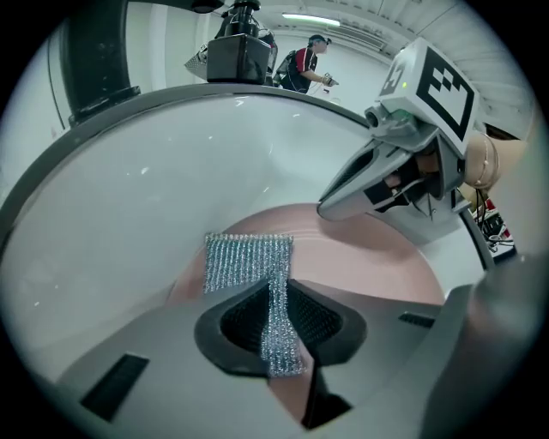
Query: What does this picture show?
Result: A gripper holds a sparkly silver cloth-like piece over a pink round surface inside a white basin, with a second gripper on the right and a person in a cap in the background.
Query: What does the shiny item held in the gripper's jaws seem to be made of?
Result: Silvery woven or knitted mesh
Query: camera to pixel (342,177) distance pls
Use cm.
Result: 12.7 centimeters
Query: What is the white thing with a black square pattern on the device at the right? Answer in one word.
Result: Marker
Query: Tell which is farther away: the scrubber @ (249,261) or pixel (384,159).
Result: The scrubber @ (249,261)
